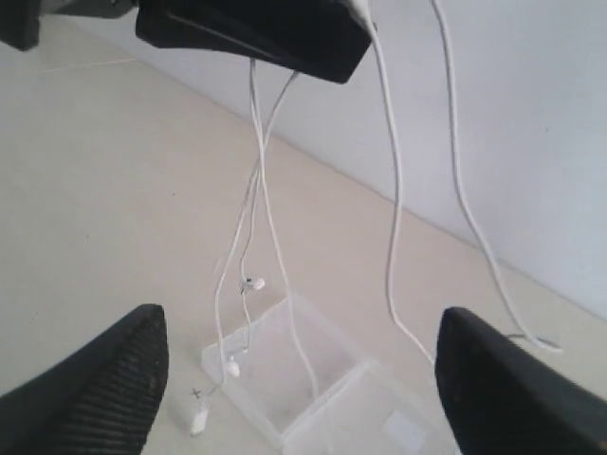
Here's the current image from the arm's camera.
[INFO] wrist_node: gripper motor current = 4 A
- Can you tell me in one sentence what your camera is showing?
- White wired earphones hang from a black object at the top of the view, above an open, pale see-through plastic case on a plain surface, with dark gripper fingertips at the lower left and lower right.
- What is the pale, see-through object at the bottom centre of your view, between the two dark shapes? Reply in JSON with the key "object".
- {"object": "open plastic case"}
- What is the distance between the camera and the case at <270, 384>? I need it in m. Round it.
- 0.39 m.
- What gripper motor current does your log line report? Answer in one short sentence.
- The gripper motor current is 4 A.
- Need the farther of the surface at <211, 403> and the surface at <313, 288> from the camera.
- The surface at <313, 288>.
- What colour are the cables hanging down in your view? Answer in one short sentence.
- They are white.
